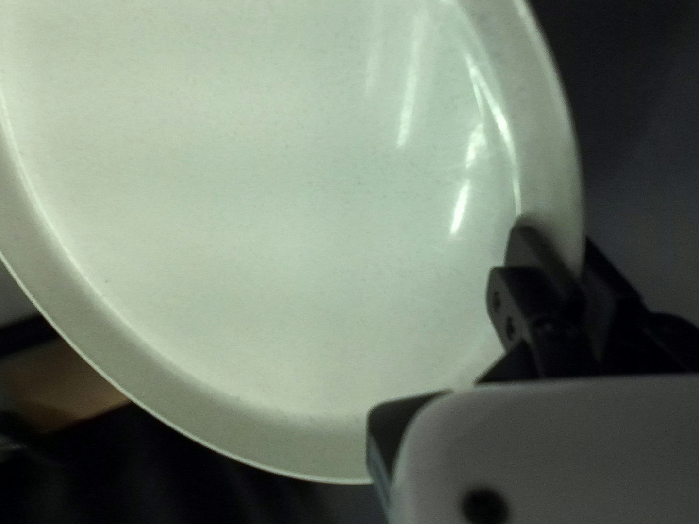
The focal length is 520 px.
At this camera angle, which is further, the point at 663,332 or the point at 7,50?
the point at 7,50

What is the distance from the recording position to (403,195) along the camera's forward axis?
186 millimetres

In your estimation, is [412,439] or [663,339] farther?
[663,339]

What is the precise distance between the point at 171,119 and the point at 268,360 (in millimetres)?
116

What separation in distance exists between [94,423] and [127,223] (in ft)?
1.532

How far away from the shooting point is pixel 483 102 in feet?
0.516

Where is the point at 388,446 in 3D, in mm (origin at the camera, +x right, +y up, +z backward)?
(7, -35, -99)

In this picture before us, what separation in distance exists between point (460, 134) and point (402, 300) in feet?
0.219

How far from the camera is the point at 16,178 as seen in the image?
0.241 metres

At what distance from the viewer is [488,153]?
0.164 metres

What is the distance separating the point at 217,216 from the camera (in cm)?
23.1

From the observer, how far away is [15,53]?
0.212 metres

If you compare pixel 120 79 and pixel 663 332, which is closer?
pixel 663 332

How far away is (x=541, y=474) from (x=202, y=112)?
183mm

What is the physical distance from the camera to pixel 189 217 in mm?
236

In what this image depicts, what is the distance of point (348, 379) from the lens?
0.230 m

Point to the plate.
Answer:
(263, 214)

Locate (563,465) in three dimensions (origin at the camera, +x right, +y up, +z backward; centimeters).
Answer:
(2.9, -2.8, -7.2)
